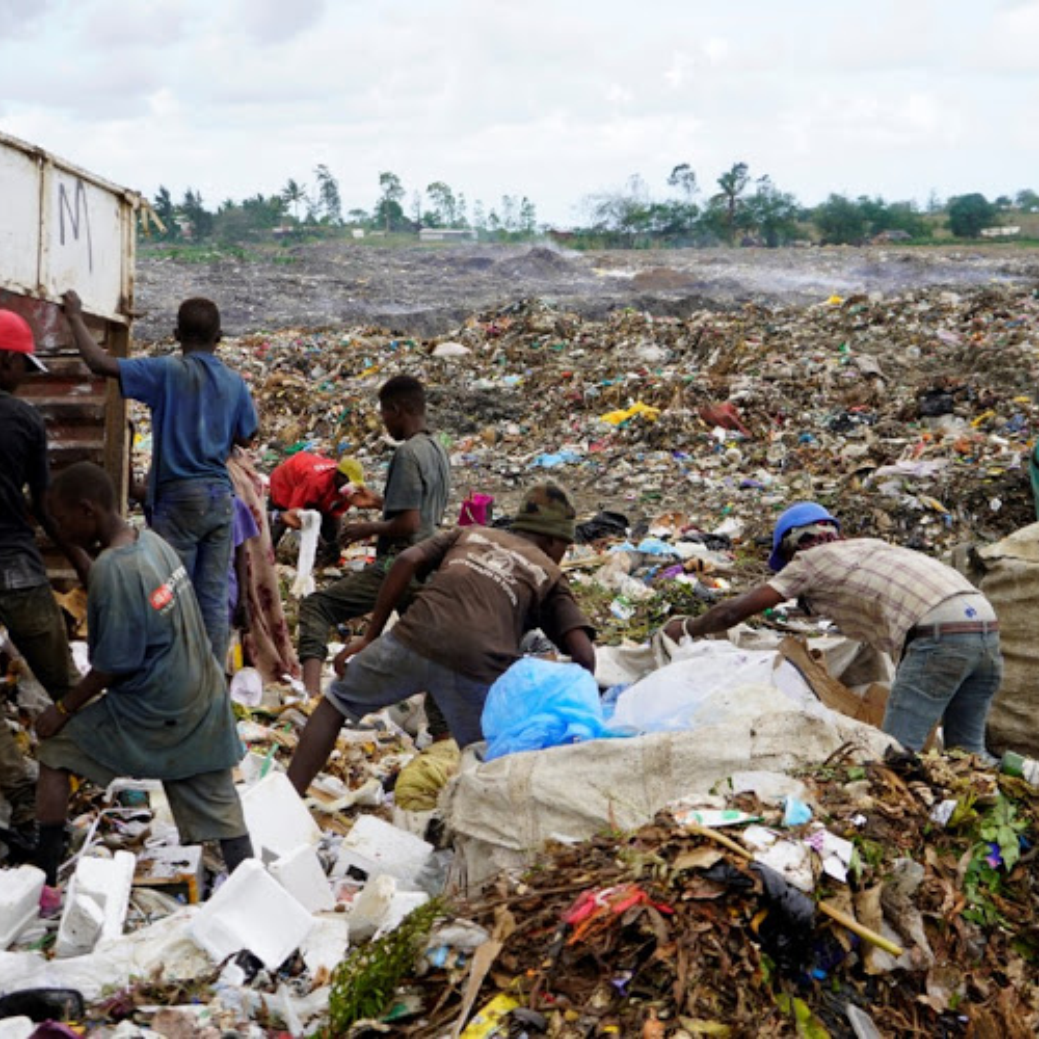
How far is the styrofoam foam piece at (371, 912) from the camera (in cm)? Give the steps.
Endpoints: (386, 875), (352, 941)
Real size ~ 19.8 cm
Size in pixels = sqrt((386 - 352)**2 + (941 - 875)**2) = 74 px
Focal length ~ 1260 px
Depth = focal length * real size / size in pixels = 1260 * 19.8 / 74 = 337.1 cm
